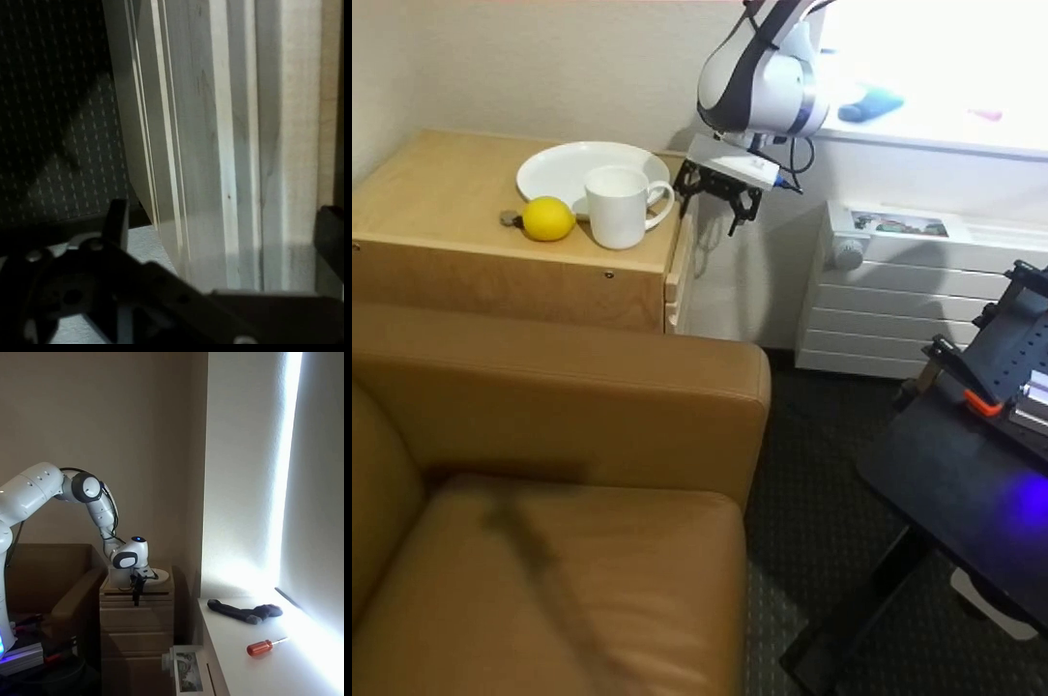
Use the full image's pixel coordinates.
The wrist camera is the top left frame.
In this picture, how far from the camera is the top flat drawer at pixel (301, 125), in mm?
148

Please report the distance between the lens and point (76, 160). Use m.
0.82

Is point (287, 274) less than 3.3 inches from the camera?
No

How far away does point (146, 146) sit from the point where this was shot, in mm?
479

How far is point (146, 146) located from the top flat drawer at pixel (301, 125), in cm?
34

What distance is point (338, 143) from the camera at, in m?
0.15

